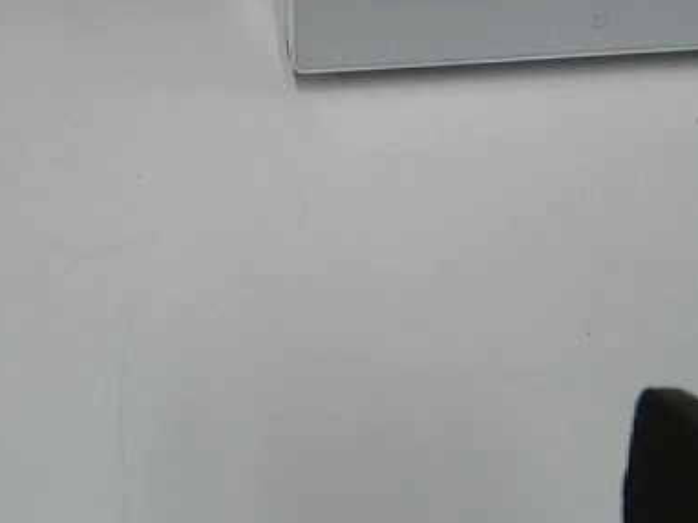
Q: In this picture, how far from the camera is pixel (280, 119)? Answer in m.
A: Pixel (280, 119) sits about 0.499 m away.
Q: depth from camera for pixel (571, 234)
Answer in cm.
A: Roughly 45.3 cm from the viewpoint.
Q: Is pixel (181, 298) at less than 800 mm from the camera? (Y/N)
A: Y
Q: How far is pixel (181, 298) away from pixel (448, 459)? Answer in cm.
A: ~14.3 cm
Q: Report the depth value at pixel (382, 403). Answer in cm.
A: Roughly 39.1 cm from the viewpoint.
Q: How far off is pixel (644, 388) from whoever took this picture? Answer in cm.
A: Depth: 40.0 cm.
